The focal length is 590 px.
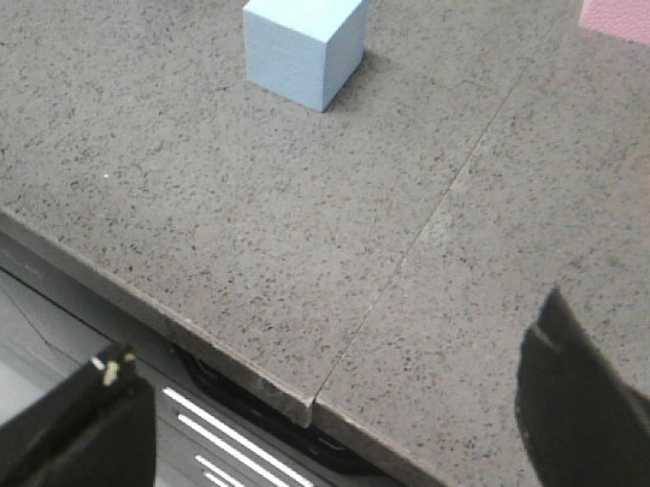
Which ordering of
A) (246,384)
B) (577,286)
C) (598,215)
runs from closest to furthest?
(246,384) < (577,286) < (598,215)

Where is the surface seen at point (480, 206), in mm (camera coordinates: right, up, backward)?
(94, 23, -359)

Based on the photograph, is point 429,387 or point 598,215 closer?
point 429,387

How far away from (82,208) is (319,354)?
0.16 metres

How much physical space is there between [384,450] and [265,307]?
0.09 m

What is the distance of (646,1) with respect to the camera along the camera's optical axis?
427 millimetres

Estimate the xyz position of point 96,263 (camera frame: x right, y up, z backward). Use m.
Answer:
(-0.123, -0.011, -0.321)

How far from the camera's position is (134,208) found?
342 millimetres

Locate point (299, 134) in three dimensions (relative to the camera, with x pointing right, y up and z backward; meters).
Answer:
(-0.017, 0.071, -0.383)

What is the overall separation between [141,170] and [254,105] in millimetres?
88

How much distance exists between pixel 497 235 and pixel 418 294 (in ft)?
0.21

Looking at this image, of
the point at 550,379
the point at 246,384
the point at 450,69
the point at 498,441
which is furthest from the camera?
the point at 450,69

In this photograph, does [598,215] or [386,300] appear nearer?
[386,300]

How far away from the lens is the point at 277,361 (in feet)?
0.98

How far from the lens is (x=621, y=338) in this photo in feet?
1.04

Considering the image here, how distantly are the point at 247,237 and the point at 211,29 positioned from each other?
187mm

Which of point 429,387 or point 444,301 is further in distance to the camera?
point 444,301

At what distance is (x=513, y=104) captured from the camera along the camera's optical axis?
0.41m

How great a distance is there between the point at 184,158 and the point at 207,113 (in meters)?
0.04

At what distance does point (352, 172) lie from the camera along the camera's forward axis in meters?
0.37

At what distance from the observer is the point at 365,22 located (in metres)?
0.39

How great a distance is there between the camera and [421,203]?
358 mm

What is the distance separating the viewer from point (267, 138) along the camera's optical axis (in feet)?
1.24
